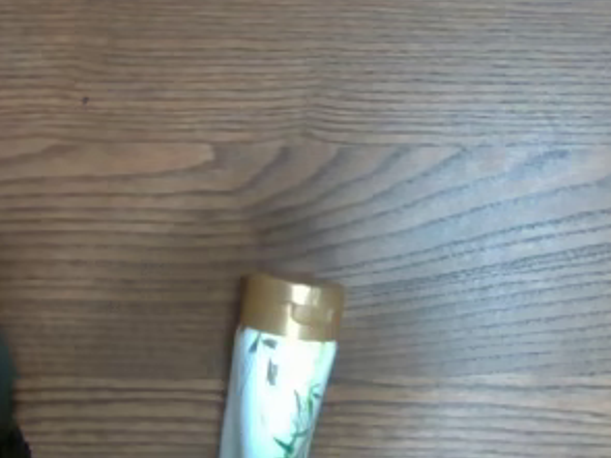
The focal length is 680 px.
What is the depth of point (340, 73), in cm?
35.9
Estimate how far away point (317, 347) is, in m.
0.31
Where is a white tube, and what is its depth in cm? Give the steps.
Location: (282, 359)
Endpoints: (222, 432), (307, 451)
Size in pixels = sqrt((307 - 222)^2 + (451 - 432)^2) = 87 px
Physical size: about 4.0 cm
Distance = focal length * physical size / size in pixels = 680 * 4.0 / 87 = 31.3 cm
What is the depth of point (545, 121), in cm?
35.8
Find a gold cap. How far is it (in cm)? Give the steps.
Location: (293, 307)
Endpoints: (242, 301), (341, 313)
Size in pixels = sqrt((341 - 242)^2 + (313 - 301)^2) = 100 px
Physical size: about 4.6 cm
Distance = focal length * physical size / size in pixels = 680 * 4.6 / 100 = 31.3 cm
